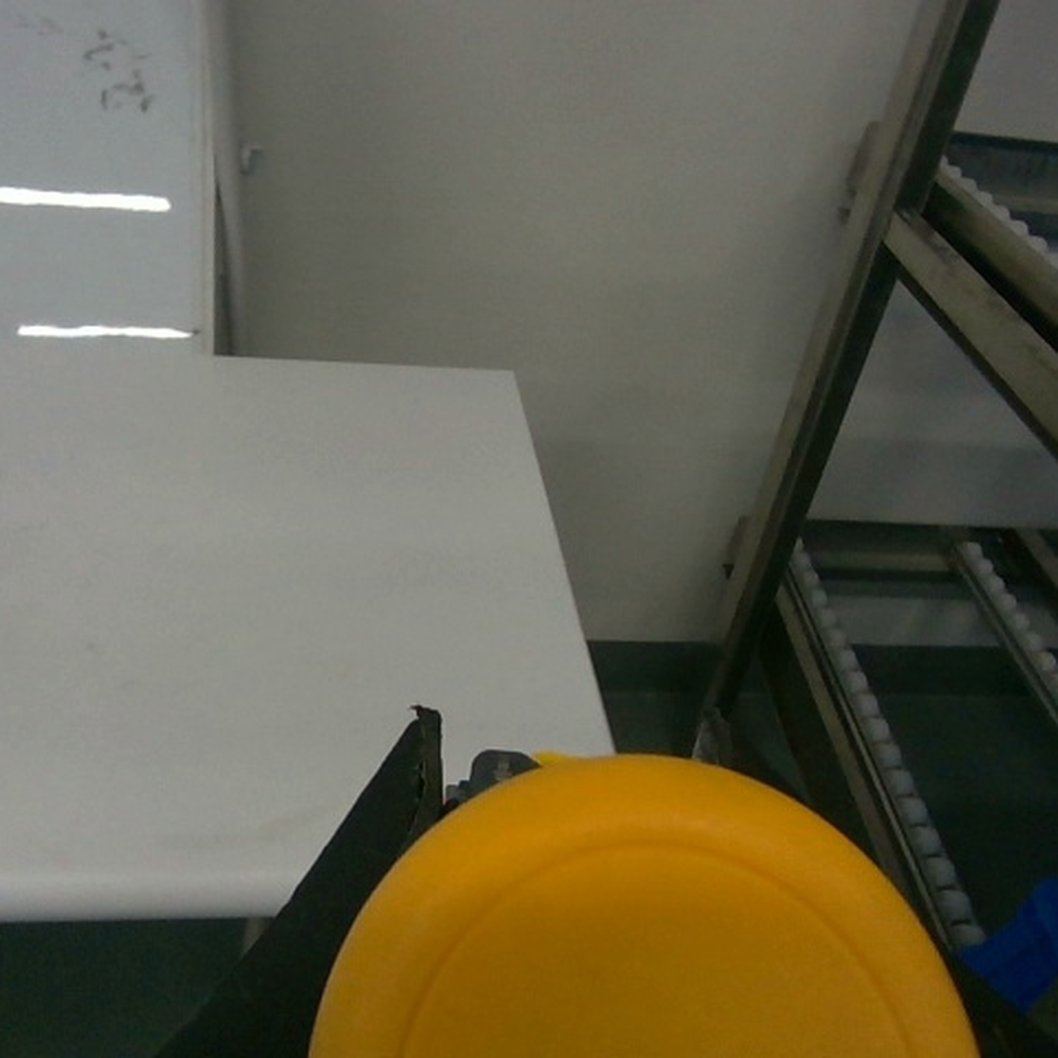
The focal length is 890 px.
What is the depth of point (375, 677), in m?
0.46
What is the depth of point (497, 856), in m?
0.06
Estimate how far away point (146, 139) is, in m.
0.70
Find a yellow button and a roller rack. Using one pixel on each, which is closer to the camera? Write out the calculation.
Yellow button: pixel (646, 929), depth ≈ 6.0 cm
Roller rack: pixel (1030, 362), depth ≈ 68.9 cm
Depths: 6.0 < 68.9
Closer: yellow button
